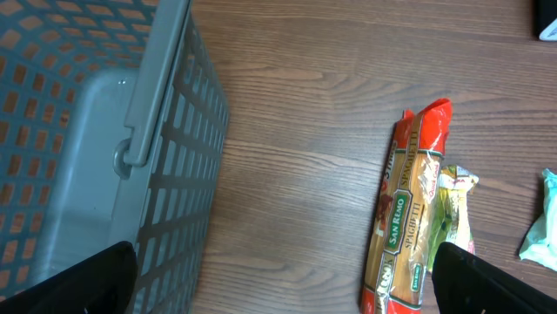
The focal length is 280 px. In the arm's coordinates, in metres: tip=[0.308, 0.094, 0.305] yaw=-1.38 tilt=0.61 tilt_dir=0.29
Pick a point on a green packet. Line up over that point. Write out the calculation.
Green packet: at (457, 183)
Where the gripper would land: (295, 214)
Error right in the picture ≈ 0.198 m
Error up in the picture ≈ 0.041 m
Picture right, in the arm's axes = (cos(yaw), sin(yaw)) = (cos(-1.38), sin(-1.38)) = (0.190, -0.982)
Picture up, in the arm's axes = (-sin(yaw), cos(yaw)) = (0.982, 0.190)
Move = error right × picture right + error up × picture up = 0.198 × (0.190, -0.982) + 0.041 × (0.982, 0.190) = (0.078, -0.187) m
Goal = tip + move = (0.308, 0.094) + (0.078, -0.187) = (0.386, -0.093) m
Length of the move = √(0.078² + (-0.187)²) = 0.203 m
Lined up already (within 0.02 m)? 0.203 ≥ 0.02, so no
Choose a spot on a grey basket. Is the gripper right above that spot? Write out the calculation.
Grey basket: at (115, 112)
Where the gripper would land: (295, 214)
Error right in the picture ≈ -0.284 m
Error up in the picture ≈ 0.155 m
Picture right, in the arm's axes = (cos(yaw), sin(yaw)) = (cos(-1.38), sin(-1.38)) = (0.190, -0.982)
Picture up, in the arm's axes = (-sin(yaw), cos(yaw)) = (0.982, 0.190)
Move = error right × picture right + error up × picture up = -0.284 × (0.190, -0.982) + 0.155 × (0.982, 0.190) = (0.098, 0.308) m
Goal = tip + move = (0.308, 0.094) + (0.098, 0.308) = (0.406, 0.402) m
Length of the move = √(0.098² + 0.308²) = 0.323 m
Lined up (within 0.02 m)? 0.323 ≥ 0.02, so no
